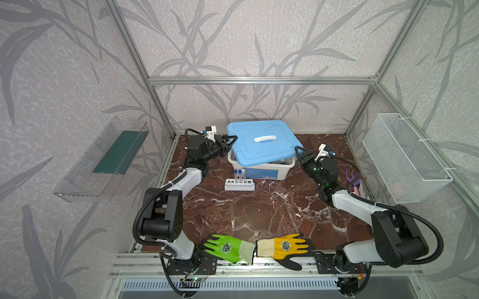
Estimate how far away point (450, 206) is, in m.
0.638
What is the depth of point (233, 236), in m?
0.828
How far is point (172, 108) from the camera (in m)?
1.126
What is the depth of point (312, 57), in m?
0.906
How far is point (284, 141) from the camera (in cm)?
90.4
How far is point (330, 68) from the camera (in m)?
0.950
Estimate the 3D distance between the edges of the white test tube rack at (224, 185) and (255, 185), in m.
0.163
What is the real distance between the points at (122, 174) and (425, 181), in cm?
102.6
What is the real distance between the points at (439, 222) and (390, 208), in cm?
40.5
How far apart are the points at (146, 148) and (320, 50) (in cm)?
102.6
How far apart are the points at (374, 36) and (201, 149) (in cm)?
91.7
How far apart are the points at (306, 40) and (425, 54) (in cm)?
47.1
